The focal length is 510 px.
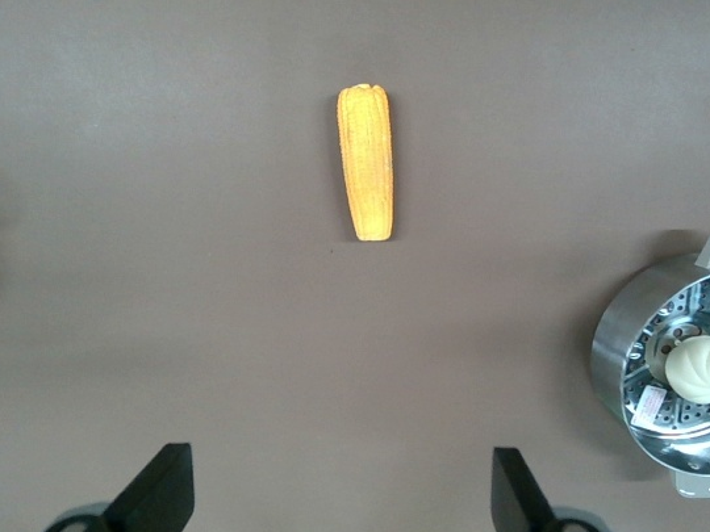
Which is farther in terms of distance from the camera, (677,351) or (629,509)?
(629,509)

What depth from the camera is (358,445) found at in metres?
0.618

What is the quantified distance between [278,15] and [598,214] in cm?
39.7

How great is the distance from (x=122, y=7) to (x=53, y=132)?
0.146 meters

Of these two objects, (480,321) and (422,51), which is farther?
(480,321)

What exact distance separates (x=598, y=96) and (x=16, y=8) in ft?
1.937

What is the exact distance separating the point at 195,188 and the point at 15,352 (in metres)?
0.291

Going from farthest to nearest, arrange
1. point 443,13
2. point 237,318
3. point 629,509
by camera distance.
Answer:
point 629,509 > point 237,318 > point 443,13

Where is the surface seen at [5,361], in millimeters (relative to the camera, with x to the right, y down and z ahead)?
(-403, 111, 602)

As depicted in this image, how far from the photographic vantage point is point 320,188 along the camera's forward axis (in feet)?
1.801

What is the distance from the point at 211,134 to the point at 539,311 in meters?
0.411

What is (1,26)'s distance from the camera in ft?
1.703

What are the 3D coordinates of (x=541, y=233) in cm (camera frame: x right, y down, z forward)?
(20.6, -3.6, 55.4)

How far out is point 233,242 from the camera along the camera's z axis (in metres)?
0.564

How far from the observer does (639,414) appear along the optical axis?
1.975 feet

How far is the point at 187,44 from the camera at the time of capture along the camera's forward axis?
1.701ft

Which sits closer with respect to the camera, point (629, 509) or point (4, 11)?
point (4, 11)

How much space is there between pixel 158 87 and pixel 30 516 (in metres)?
0.552

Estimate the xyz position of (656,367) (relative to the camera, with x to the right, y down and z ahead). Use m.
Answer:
(0.364, 0.122, 0.590)

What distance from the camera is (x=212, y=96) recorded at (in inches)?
20.85

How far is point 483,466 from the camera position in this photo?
0.622 metres

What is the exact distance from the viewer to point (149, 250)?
1.863 ft

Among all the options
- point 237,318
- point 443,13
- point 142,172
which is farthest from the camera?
point 237,318
